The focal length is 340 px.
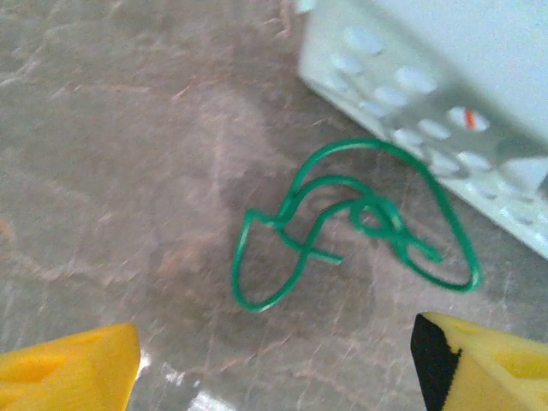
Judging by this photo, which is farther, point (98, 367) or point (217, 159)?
point (217, 159)

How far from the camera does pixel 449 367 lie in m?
0.072

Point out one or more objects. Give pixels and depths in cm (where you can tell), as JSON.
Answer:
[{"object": "green cable", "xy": [372, 206]}, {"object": "perforated basket wall", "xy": [411, 78], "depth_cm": 6.7}]

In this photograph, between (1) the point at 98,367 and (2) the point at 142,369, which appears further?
(2) the point at 142,369

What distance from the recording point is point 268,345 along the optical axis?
132 millimetres

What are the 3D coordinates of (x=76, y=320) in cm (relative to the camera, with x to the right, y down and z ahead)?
(-7.5, 4.4, 12.9)

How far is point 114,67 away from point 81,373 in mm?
108

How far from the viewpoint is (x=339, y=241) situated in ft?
0.431

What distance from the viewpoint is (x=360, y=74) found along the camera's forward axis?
8.4 cm

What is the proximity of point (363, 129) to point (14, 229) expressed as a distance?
0.139m

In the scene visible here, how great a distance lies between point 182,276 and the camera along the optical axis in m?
0.130

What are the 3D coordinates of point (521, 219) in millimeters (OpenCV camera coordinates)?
(80, 4, 106)

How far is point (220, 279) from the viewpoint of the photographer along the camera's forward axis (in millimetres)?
131

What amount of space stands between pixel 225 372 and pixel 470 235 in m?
0.111

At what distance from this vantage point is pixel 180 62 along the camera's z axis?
5.00 inches

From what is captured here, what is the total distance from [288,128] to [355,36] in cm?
6.2

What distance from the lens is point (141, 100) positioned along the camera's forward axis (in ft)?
0.417
